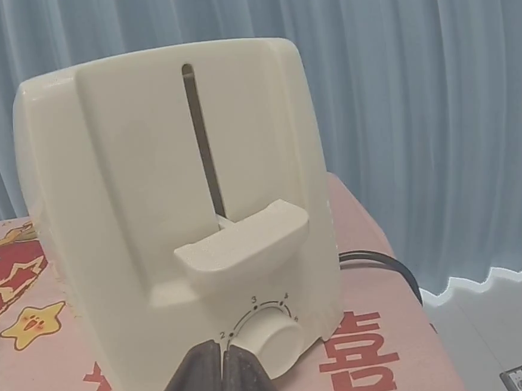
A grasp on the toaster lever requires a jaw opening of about 2 cm.
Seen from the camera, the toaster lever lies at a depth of 11 cm.
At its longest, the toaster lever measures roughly 5 cm.
